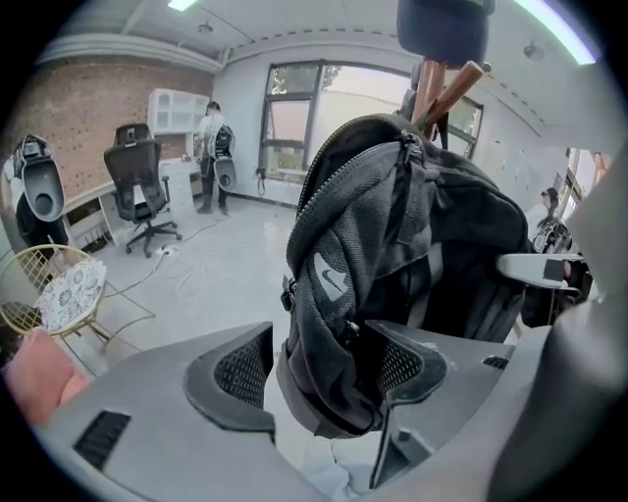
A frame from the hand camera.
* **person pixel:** (x=210, y=147)
